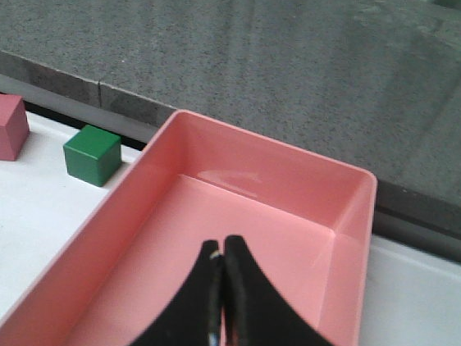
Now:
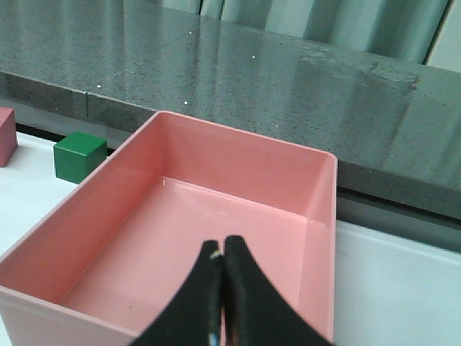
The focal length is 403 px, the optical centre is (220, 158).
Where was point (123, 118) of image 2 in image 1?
[139, 111]
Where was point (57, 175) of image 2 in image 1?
[69, 173]
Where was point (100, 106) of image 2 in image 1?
[114, 98]
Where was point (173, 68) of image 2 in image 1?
[199, 39]
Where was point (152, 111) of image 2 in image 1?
[171, 109]
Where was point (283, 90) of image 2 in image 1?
[324, 69]
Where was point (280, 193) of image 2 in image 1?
[307, 206]
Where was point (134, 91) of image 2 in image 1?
[151, 78]
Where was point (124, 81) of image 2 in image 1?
[141, 63]
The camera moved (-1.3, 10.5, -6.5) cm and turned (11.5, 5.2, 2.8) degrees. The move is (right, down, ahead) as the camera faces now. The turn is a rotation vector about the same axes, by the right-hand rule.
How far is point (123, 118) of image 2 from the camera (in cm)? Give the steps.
Match in image 1: (139, 111)
Lens distortion: small
Without the rotation = (139, 111) rotated by (-11.5, -5.2, -2.8) degrees = (100, 197)
Disparity in y = 197 - 118 = 79 px
Pixels from centre = 197 - 158 = 39 px
Depth = (focal length * move down - pixels from centre * move ahead) / disparity = (403 * 10.5 - 39 * (-6.5)) / 79 = (4231.5 - (-253.5)) / 79 = 4485 / 79 = 56.8 cm
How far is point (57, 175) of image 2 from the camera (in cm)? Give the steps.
Match in image 1: (69, 173)
Lens distortion: small
Without the rotation = (69, 173) rotated by (-11.5, -5.2, -2.8) degrees = (23, 267)
Disparity in y = 267 - 175 = 92 px
Pixels from centre = 267 - 158 = 109 px
Depth = (focal length * move down - pixels from centre * move ahead) / disparity = (403 * 10.5 - 109 * (-6.5)) / 92 = (4231.5 - (-708.5)) / 92 = 4940 / 92 = 53.7 cm
